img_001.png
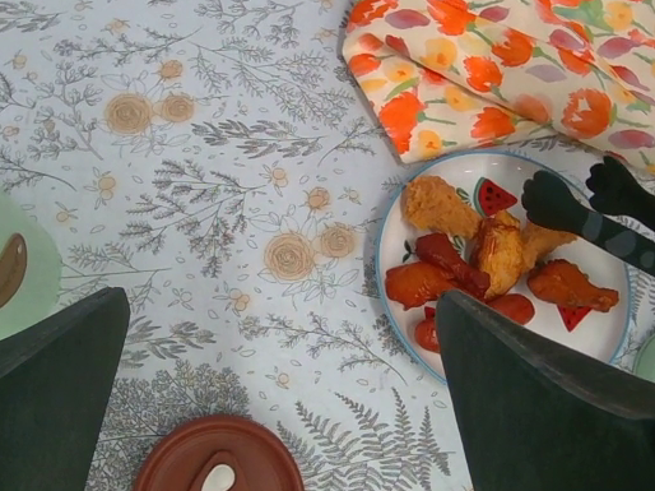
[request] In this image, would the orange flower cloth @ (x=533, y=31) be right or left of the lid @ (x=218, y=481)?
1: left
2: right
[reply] 2
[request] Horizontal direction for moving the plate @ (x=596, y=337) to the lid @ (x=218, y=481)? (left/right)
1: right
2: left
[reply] 2
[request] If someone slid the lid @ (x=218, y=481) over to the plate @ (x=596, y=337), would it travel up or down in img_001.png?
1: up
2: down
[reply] 1
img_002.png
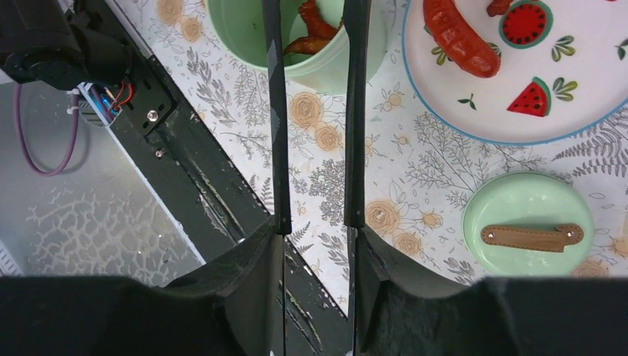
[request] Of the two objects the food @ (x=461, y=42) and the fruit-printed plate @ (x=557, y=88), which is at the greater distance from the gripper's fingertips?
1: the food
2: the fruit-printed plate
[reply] 2
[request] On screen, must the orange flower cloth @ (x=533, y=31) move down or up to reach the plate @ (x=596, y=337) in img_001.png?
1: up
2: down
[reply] 2
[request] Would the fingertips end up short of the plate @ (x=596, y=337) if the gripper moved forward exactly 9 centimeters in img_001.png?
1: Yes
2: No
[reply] 1
